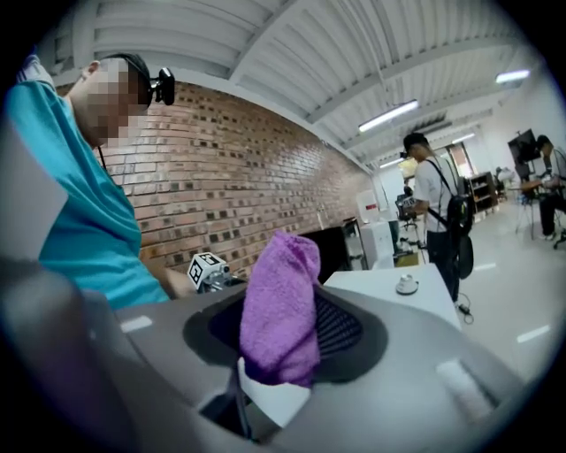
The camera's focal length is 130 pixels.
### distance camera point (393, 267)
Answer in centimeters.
144.4 centimetres

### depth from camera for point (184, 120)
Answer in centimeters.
62.1 centimetres

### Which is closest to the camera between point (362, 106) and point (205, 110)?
Point (205, 110)

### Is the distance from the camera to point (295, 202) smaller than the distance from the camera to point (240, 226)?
No

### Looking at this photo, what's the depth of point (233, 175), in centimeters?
81.4 centimetres

